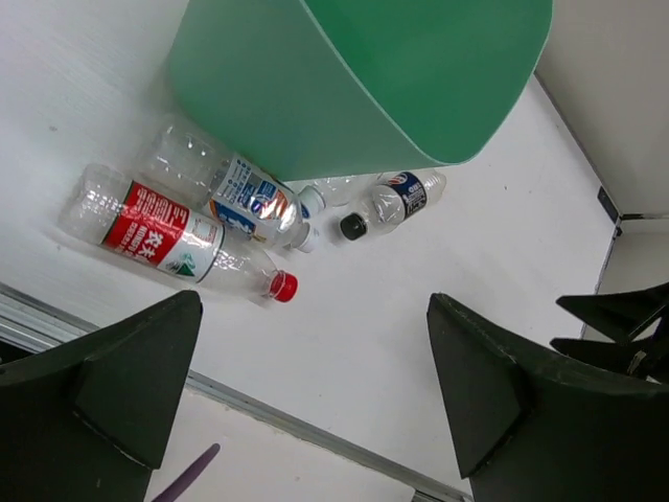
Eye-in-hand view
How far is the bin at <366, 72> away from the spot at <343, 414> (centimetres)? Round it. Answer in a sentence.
It's about 41 cm.
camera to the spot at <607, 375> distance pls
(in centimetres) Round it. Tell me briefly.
8 cm or so.
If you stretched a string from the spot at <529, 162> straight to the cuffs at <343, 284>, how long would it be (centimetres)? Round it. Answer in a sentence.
I can't find the cuffs in this picture.
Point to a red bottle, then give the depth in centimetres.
<157, 238>, 35 cm
